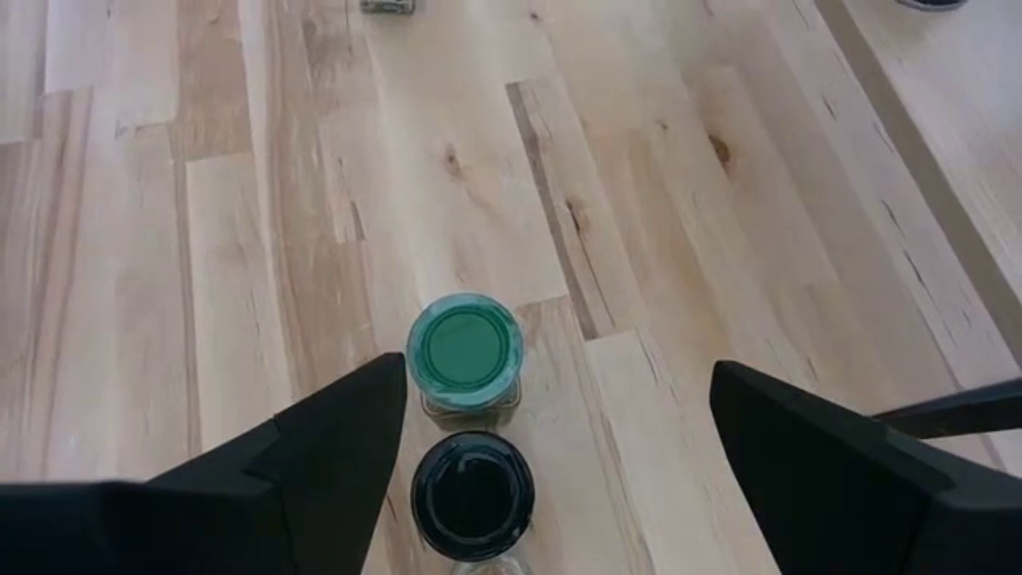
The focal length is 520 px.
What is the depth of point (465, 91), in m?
0.371
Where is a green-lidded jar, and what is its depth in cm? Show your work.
Position in the image: (467, 345)
Edges: (458, 294), (472, 413)
Size in the image = √((472 - 458)² + (413 - 294)²) = 120 px
Real size ≈ 4.6 cm
Distance = focal length · real size / size in the image = 520 · 4.6 / 120 = 19.9 cm
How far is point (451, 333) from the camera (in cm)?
20.0
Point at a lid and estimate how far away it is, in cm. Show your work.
Position in the image: (473, 489)
Edges: (412, 496), (534, 496)
Size in the image = 534 - 412 = 122 px
Real size ≈ 4.3 cm
Distance = focal length · real size / size in the image = 520 · 4.3 / 122 = 18.3 cm
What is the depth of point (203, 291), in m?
0.310
